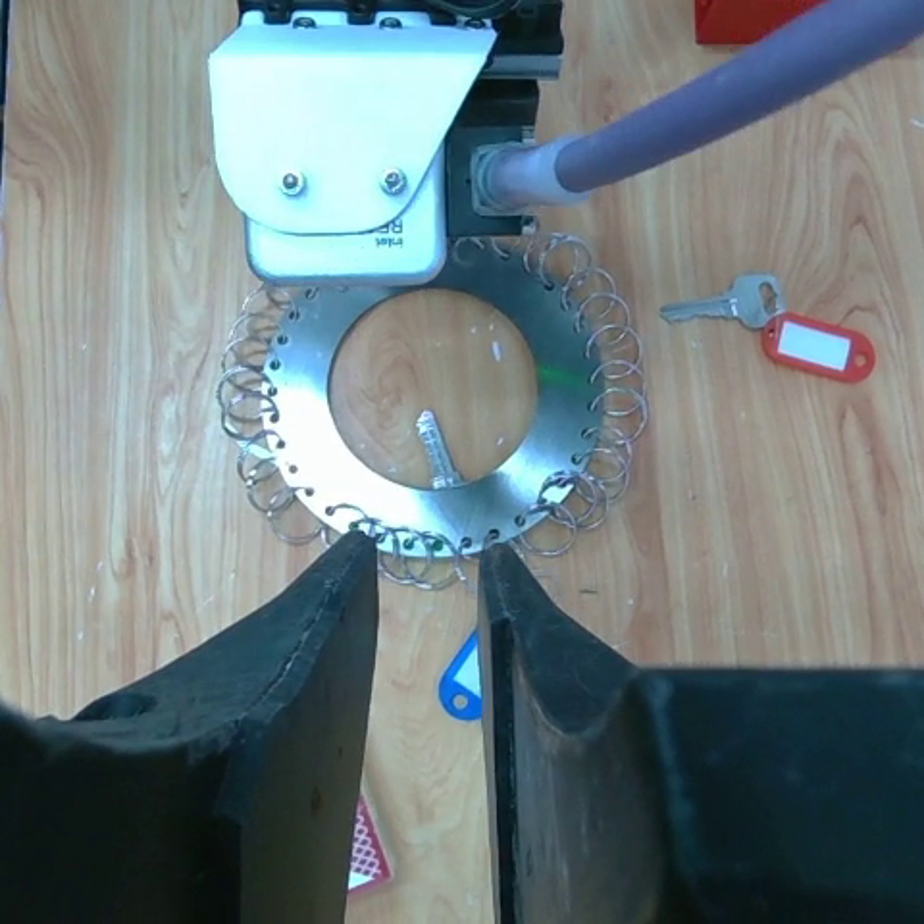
1. Someone behind the camera is looking at the red tag at pixel 821,347. Which way should they turn their head to see the blue-tagged key at pixel 451,684, left or right?
Left
2. Would the blue-tagged key at pixel 451,684 have to move rightward in the image to sit directly above or below the red tag at pixel 821,347?
Yes
